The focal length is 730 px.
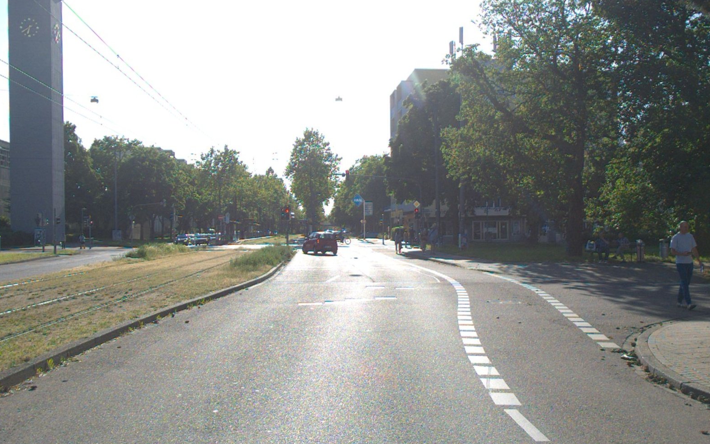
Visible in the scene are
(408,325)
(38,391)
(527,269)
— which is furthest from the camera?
(527,269)

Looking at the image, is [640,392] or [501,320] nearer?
[640,392]

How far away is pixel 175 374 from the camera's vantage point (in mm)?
8012

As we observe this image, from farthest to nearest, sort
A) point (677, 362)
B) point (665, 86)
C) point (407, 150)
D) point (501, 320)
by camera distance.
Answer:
point (407, 150) > point (665, 86) > point (501, 320) > point (677, 362)

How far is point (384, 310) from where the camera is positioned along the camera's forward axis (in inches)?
572

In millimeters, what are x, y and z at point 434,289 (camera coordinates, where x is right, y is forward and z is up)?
(2142, 19645, -1726)

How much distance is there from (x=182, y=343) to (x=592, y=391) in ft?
18.0

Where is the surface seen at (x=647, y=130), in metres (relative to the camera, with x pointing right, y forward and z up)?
(12.13, 30.26, 3.62)

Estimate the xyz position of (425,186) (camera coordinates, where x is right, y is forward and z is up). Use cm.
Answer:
(598, 6241, 288)

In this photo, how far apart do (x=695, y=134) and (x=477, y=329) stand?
923 inches

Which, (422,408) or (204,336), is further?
(204,336)

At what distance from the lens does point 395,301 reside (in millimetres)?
16310

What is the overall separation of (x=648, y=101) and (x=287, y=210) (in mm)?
32849

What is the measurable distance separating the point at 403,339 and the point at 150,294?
8.87 metres

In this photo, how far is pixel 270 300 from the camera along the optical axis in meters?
16.8

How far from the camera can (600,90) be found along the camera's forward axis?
3676 cm

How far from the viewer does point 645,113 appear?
32.3 metres

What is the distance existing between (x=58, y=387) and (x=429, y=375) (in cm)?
382

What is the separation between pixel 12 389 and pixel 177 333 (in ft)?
13.7

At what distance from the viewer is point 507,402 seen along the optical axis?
6.86 metres

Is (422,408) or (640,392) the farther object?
(640,392)

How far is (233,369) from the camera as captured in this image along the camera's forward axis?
8290 mm

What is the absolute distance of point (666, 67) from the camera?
3208 centimetres
